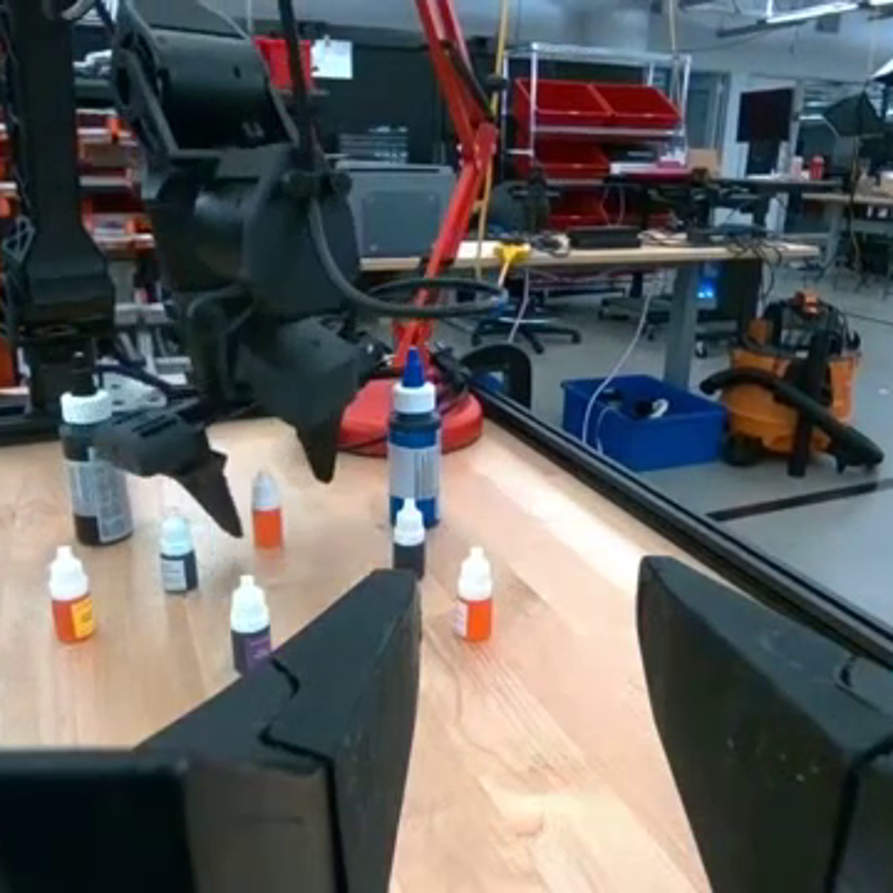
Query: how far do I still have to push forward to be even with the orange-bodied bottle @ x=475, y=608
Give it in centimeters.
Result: 25.9 cm
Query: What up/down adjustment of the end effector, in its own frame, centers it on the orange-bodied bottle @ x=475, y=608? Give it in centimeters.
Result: 16.4 cm down
